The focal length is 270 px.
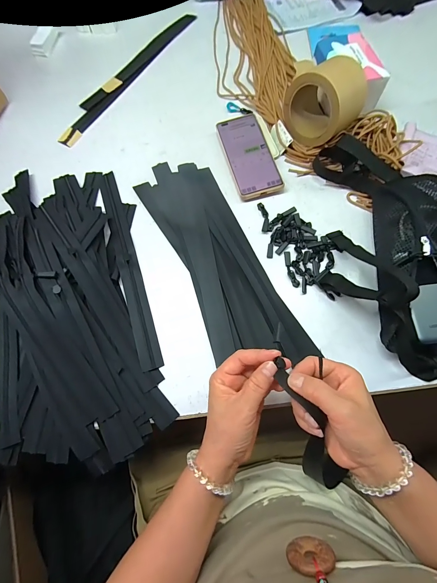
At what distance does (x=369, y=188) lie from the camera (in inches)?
17.48

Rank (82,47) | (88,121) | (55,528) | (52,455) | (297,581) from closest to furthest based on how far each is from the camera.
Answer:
1. (297,581)
2. (52,455)
3. (88,121)
4. (82,47)
5. (55,528)

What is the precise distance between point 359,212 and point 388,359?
23.4 cm

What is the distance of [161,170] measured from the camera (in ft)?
1.60

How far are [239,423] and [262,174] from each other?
1.250ft

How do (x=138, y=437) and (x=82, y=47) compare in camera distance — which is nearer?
(x=138, y=437)

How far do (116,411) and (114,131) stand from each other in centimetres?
49.9

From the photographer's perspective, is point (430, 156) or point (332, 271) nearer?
point (332, 271)

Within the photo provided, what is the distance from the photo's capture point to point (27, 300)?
14.08 inches

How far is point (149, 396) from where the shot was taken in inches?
14.34

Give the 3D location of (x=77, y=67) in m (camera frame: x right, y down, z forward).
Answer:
(-0.301, -0.477, 0.580)

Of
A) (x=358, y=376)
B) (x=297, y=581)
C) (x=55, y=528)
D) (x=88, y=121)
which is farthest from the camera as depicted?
(x=55, y=528)

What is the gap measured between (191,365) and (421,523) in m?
0.28

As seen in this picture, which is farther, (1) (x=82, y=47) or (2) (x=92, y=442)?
(1) (x=82, y=47)

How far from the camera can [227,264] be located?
41.4 centimetres

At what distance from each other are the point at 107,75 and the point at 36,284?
19.64 inches

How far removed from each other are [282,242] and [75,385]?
0.36 m

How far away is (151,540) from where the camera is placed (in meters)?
0.26

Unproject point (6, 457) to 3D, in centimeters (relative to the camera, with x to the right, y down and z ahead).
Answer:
(-27.1, 21.3, 34.8)

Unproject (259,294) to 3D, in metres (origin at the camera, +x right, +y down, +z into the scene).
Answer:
(0.060, 0.004, 0.396)

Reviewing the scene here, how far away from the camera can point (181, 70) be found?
56.3 cm

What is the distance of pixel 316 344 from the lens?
385 millimetres

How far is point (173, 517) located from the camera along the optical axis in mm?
265
